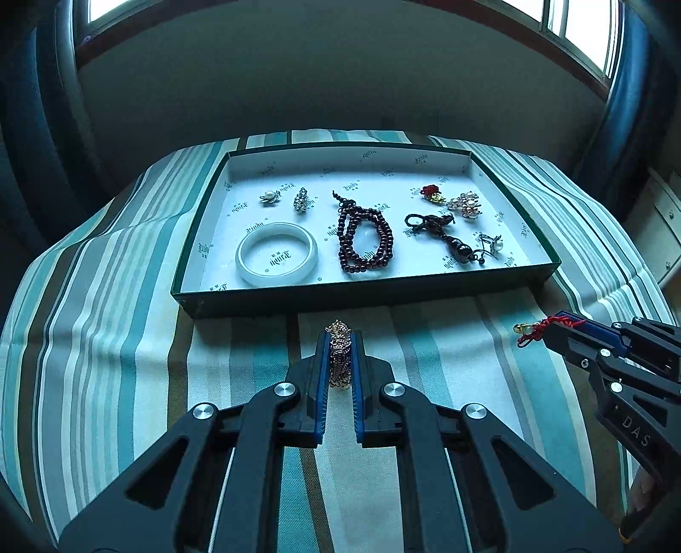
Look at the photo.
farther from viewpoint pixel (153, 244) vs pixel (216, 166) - Pixel (216, 166)
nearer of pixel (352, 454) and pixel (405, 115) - Pixel (352, 454)
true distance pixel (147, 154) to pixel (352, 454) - 864 millimeters
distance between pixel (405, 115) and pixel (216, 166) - 558 millimeters
